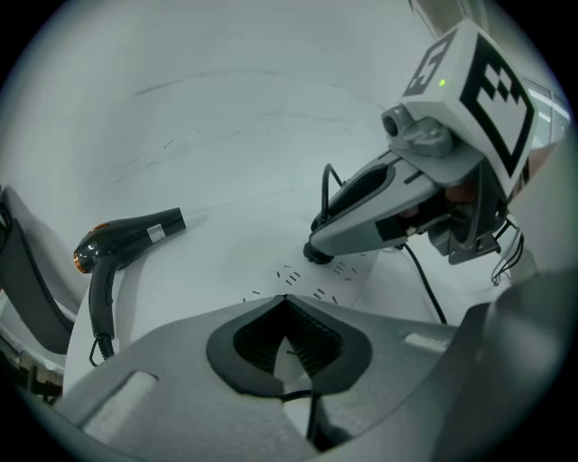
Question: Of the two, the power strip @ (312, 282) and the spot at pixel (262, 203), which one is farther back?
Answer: spot at pixel (262, 203)

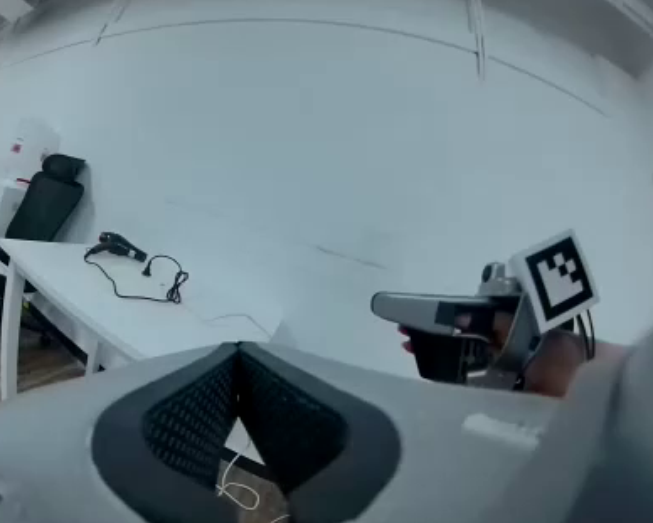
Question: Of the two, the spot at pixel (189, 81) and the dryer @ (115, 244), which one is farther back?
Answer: spot at pixel (189, 81)

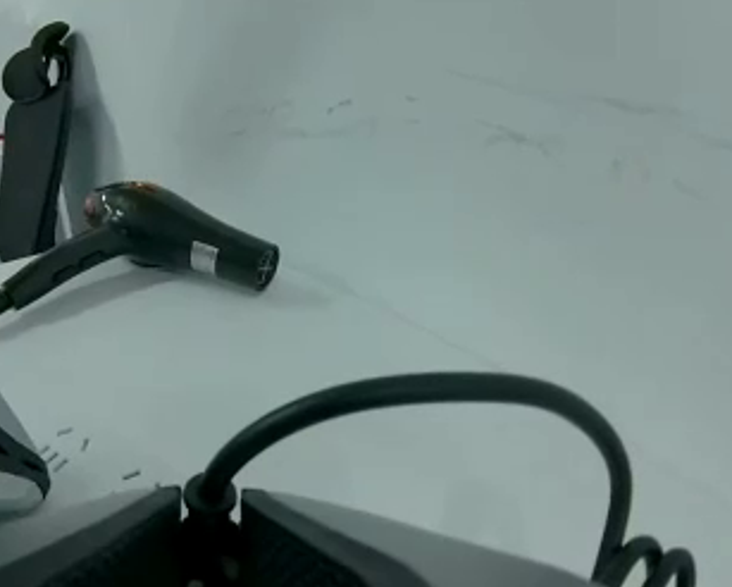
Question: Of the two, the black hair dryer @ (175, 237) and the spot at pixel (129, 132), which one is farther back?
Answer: spot at pixel (129, 132)

